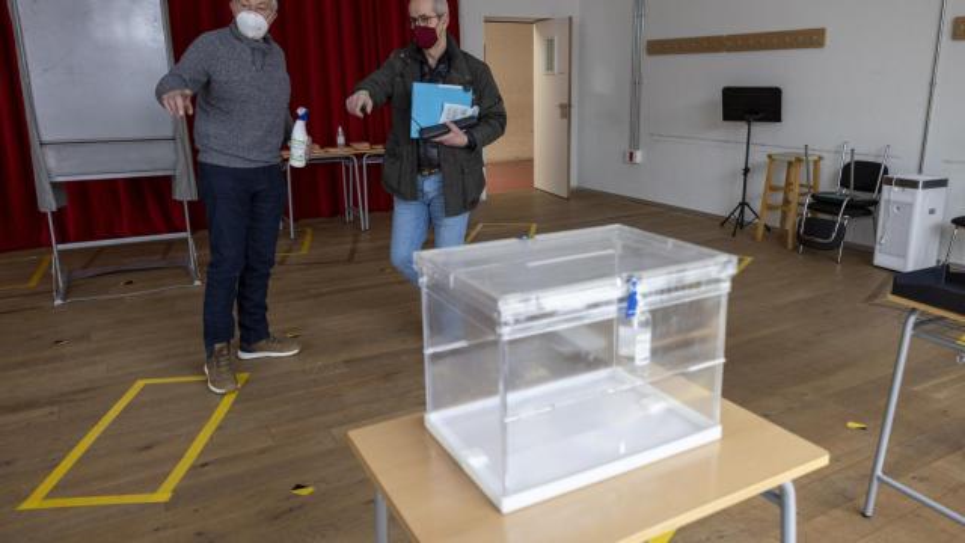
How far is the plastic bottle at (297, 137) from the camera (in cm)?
296.3
